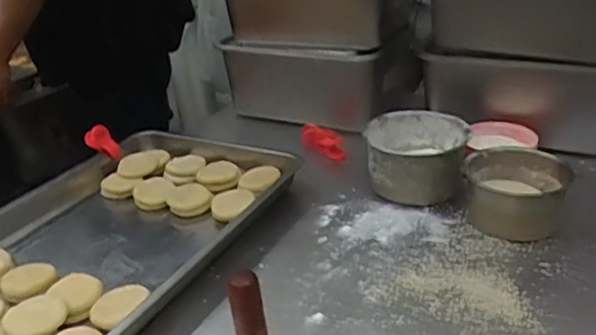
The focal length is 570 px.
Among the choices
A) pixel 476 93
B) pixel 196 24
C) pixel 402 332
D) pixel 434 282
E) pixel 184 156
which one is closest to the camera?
pixel 402 332

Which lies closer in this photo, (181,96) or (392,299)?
(392,299)

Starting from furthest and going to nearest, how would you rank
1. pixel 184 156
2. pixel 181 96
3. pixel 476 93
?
pixel 181 96
pixel 476 93
pixel 184 156

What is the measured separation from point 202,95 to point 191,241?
5.062 feet

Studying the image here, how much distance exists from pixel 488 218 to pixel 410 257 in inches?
5.14

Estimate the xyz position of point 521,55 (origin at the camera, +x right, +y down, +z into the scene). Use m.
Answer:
(0.376, -0.187, 0.960)

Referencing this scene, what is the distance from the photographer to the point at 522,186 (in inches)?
31.77

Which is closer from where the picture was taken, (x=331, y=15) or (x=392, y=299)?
(x=392, y=299)

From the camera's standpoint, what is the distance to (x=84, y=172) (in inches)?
36.44

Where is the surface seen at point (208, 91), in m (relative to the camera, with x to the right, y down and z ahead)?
(-0.337, -0.285, 2.153)

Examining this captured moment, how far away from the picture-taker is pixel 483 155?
2.647ft

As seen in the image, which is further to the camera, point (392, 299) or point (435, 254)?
point (435, 254)

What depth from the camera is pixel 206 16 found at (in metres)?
1.927

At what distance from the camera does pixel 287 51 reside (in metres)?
1.028

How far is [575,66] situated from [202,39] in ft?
4.456

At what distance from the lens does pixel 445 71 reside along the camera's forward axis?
3.331 feet

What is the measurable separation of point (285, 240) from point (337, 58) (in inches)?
14.90

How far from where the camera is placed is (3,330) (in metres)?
0.604

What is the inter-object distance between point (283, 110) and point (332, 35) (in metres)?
0.186

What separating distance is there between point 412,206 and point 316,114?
0.304 metres

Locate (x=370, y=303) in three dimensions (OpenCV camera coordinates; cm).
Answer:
(8.2, 15.4, 64.7)

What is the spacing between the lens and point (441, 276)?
2.239ft

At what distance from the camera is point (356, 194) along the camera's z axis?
2.820 ft
